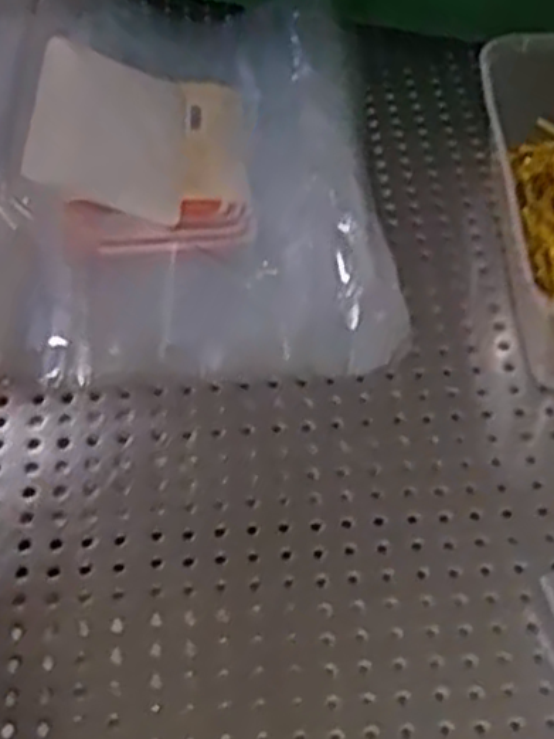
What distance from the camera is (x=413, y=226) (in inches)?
22.10

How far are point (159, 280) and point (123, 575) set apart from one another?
6.54 inches

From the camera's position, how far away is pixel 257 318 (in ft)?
1.682

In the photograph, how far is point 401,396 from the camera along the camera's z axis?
483 mm

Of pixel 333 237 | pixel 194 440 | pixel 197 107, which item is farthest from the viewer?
pixel 197 107

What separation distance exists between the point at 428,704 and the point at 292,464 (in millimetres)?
121

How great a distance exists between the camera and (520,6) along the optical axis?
0.618 m

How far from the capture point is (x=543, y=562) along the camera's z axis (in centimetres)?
43.1

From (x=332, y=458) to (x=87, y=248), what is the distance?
18.0 centimetres

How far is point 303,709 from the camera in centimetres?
39.7

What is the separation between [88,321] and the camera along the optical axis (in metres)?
0.521

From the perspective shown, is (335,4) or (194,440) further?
(335,4)

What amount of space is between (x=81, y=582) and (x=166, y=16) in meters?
0.431

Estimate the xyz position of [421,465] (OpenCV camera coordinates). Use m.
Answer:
(0.065, 0.043, 0.462)

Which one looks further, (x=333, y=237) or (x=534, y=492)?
(x=333, y=237)

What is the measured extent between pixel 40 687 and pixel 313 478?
0.144 m

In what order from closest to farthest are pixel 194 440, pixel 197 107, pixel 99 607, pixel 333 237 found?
pixel 99 607
pixel 194 440
pixel 333 237
pixel 197 107

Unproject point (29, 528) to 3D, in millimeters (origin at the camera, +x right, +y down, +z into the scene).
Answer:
(-108, 69, 448)

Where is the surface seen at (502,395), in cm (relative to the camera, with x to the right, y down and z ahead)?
(10.6, 1.2, 48.5)

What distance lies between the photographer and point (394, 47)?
67.7 cm

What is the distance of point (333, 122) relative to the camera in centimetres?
58.8

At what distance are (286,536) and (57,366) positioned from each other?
146 millimetres

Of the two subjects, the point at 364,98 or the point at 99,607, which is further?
the point at 364,98
